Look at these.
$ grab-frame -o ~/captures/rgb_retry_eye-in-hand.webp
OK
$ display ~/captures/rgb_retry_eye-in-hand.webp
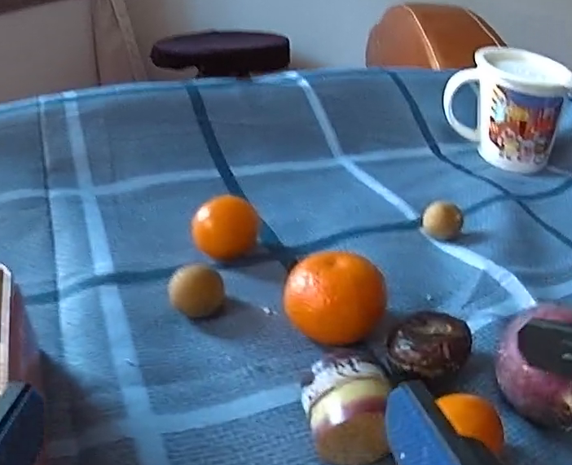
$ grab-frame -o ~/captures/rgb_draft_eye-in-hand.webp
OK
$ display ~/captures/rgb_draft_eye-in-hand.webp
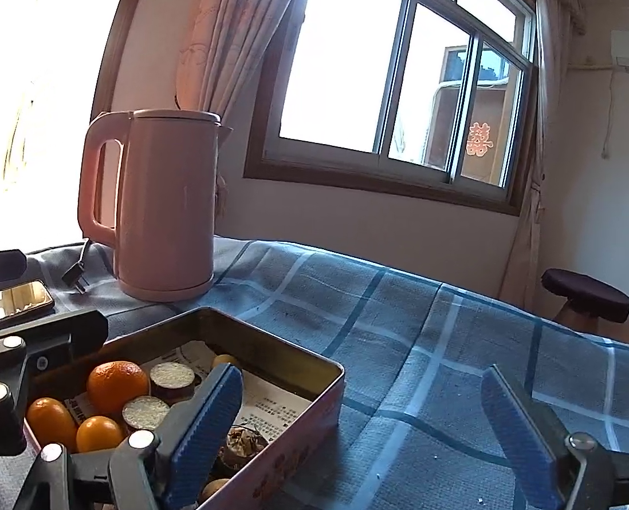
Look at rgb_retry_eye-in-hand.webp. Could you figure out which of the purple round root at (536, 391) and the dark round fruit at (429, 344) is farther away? the dark round fruit
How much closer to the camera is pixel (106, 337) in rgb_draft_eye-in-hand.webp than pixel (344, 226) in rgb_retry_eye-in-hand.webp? 199 millimeters
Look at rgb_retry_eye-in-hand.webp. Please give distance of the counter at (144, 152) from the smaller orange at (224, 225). 125 millimeters
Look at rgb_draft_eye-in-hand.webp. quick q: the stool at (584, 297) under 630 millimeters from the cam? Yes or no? no
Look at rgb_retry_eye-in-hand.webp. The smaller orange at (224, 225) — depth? 280 millimeters
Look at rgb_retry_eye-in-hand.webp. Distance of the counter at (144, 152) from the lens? 364 millimeters
